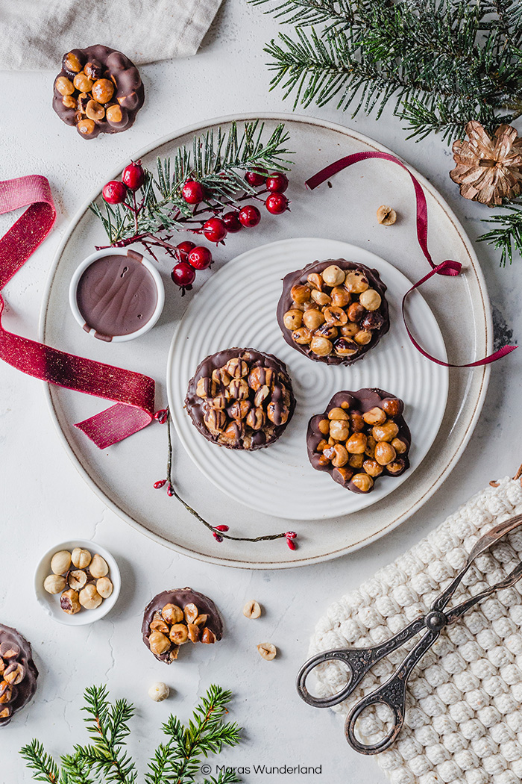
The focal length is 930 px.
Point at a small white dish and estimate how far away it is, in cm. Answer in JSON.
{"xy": [145, 264], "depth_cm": 51.9}
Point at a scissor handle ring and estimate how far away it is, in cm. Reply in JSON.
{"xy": [312, 667], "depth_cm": 52.2}
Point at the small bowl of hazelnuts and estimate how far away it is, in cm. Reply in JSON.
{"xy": [77, 582], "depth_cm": 54.9}
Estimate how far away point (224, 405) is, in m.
0.52
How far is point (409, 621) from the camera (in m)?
0.54
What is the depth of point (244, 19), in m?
0.55
